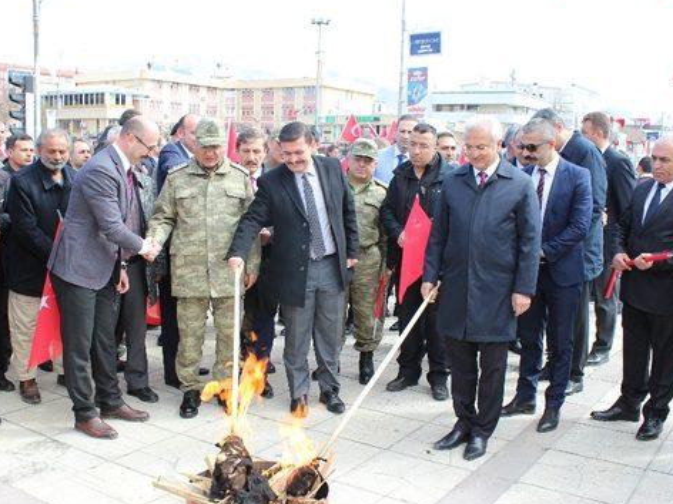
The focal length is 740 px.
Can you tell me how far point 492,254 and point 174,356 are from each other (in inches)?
111

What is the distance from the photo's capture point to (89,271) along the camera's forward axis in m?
4.68

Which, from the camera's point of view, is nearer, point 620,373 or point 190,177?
point 190,177

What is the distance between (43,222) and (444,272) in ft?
9.63

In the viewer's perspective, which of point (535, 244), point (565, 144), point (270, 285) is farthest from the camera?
point (565, 144)

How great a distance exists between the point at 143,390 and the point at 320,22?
38621 mm

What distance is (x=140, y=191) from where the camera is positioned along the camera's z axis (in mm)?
5232

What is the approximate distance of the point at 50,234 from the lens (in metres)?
5.39

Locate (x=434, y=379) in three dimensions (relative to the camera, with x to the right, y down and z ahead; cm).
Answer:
(77, 101, 586)

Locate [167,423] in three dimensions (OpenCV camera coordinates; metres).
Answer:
(-1.17, 1.19, 5.02)

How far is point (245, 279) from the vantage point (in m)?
5.39

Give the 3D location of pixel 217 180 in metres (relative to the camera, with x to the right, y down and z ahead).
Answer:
(-0.85, -0.51, 5.23)

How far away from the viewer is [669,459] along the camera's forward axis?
4710mm

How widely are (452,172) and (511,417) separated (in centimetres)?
192

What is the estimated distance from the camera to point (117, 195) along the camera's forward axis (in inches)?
186

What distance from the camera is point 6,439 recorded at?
461 centimetres

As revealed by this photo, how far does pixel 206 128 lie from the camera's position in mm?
5086

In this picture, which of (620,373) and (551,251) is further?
(620,373)

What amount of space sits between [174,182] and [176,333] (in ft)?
4.49

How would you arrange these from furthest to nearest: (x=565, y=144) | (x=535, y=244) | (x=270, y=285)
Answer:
(x=565, y=144), (x=270, y=285), (x=535, y=244)

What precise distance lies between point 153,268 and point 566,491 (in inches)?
123

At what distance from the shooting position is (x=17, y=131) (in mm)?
6518

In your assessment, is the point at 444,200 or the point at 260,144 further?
the point at 260,144
